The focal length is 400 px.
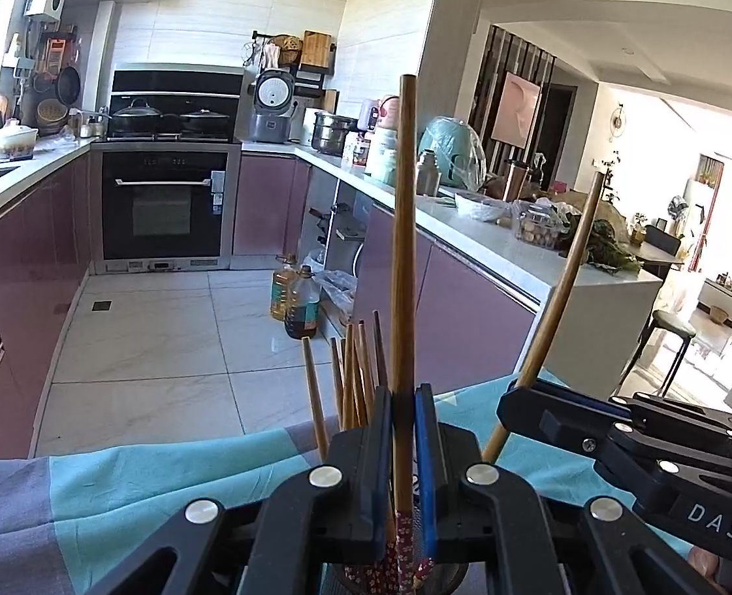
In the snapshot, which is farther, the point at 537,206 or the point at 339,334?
the point at 339,334

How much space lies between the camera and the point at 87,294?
1.725 metres

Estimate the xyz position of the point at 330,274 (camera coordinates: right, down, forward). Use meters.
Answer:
(-0.149, -0.096, 1.693)

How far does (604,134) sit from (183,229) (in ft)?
13.166

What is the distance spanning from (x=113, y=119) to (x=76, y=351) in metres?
1.313

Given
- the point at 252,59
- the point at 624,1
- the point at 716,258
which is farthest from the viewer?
the point at 716,258

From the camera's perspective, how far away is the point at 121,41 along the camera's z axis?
5.674 ft

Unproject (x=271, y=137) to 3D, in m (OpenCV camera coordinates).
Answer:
(-0.535, -0.877, 2.052)

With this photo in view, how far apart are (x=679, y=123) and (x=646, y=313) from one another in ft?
14.591

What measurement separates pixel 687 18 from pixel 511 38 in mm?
1837

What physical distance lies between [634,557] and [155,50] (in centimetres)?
273.6

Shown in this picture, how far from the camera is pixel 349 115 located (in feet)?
6.886

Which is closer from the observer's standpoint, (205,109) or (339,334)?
(339,334)

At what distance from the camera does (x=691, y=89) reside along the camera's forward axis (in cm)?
229.7

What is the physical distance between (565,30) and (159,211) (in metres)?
3.306

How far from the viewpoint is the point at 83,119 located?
5.701ft

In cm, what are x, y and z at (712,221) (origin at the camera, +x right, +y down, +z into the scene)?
(402.0, -89.5, 332.7)

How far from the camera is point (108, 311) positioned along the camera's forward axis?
163.7 centimetres

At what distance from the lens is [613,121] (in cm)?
340.7

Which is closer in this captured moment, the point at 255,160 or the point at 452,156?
the point at 452,156

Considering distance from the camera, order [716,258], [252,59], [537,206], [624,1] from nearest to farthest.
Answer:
[537,206] < [624,1] < [252,59] < [716,258]

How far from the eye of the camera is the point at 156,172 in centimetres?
182.3

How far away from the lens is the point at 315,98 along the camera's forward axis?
7.669 ft
